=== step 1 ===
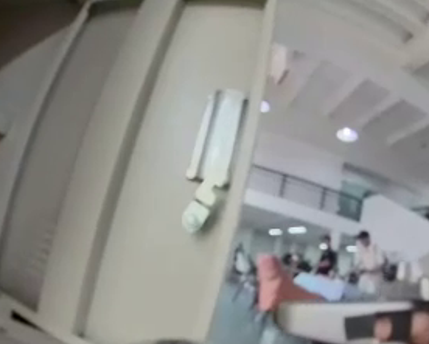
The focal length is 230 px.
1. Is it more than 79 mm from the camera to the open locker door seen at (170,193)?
Yes.
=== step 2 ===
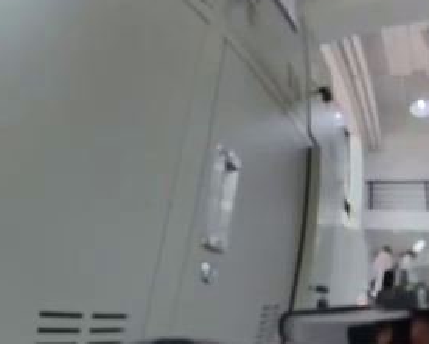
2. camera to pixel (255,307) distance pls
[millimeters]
Around 286 mm.
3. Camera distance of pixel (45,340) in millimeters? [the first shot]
176 mm from the camera.
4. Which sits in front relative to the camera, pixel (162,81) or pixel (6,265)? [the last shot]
Pixel (6,265) is in front.
